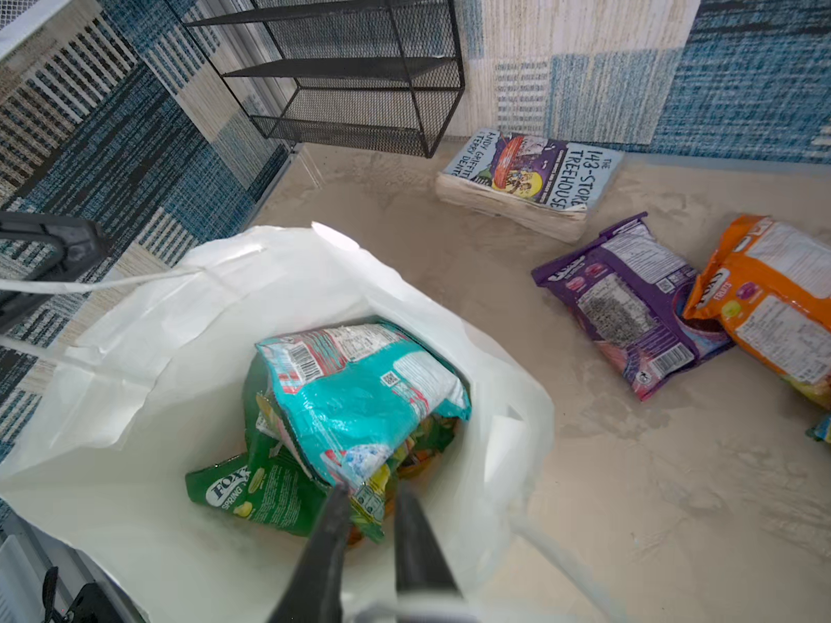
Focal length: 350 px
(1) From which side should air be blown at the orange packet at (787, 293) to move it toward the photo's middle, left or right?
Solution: Right.
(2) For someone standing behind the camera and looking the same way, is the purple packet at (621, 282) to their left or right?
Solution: Right.
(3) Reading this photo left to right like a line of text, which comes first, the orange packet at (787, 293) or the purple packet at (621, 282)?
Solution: The purple packet.
